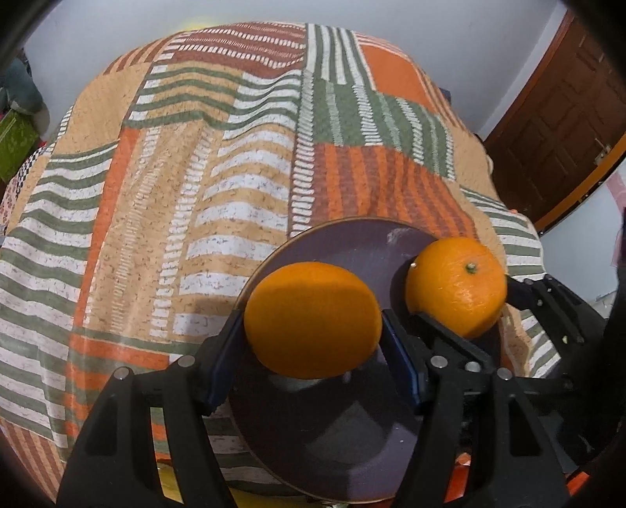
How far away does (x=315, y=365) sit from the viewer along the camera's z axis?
9.1 centimetres

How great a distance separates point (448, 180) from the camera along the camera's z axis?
263 millimetres

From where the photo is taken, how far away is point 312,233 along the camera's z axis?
0.154 metres

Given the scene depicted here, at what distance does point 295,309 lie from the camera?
0.292 feet

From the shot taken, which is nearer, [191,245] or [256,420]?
[256,420]

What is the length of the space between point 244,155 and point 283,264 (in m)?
0.096

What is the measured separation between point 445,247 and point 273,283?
0.337ft

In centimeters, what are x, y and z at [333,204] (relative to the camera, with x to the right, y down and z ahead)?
(1.5, -3.7, 18.6)

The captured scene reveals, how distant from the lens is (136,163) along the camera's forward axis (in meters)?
0.160

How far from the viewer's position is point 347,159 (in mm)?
208

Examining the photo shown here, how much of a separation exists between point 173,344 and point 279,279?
84 mm

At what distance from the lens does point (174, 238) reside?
0.153 meters

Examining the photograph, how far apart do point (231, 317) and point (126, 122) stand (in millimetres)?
233

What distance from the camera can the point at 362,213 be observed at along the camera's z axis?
185mm

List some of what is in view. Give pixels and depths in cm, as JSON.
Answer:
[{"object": "patterned bedspread", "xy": [156, 195], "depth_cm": 15.3}, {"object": "purple plate", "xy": [351, 242], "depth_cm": 15.9}, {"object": "patchwork-quilted bed", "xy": [234, 163], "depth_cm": 17.2}, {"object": "smooth orange", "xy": [313, 321], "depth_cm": 8.8}]

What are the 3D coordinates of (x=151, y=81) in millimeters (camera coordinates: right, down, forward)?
(-186, -195, 172)

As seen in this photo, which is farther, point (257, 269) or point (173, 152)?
point (173, 152)

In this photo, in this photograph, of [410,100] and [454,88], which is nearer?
[410,100]
